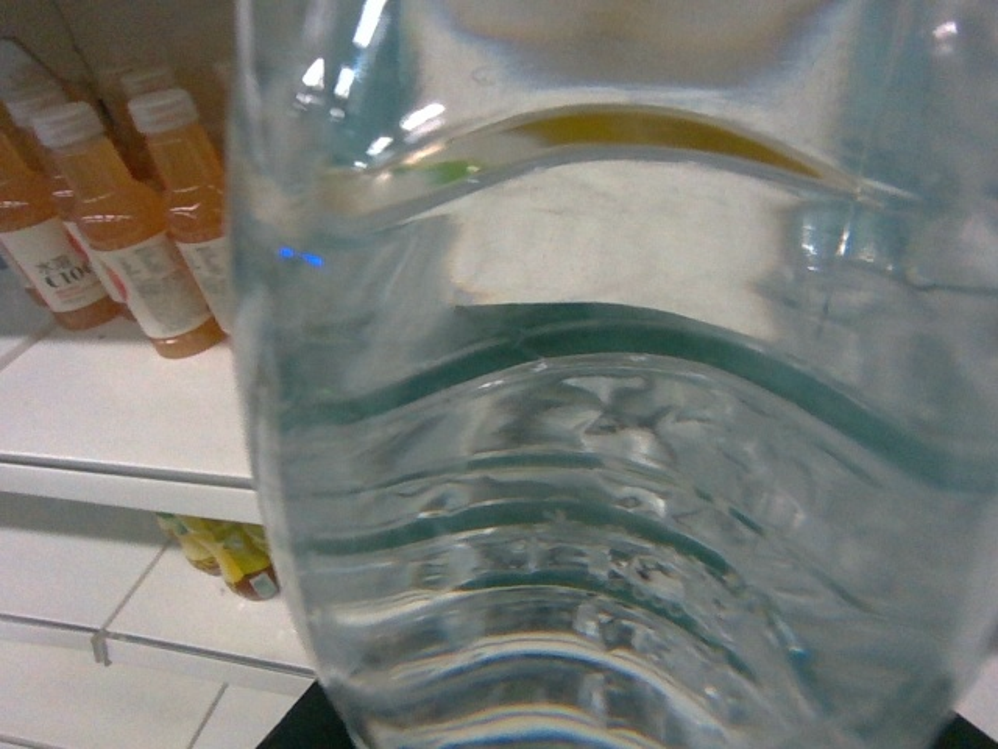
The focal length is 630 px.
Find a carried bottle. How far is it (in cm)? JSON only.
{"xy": [116, 211], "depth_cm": 45.6}
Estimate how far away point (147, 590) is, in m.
0.71
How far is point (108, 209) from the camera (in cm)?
45.5
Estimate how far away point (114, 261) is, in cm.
47.0
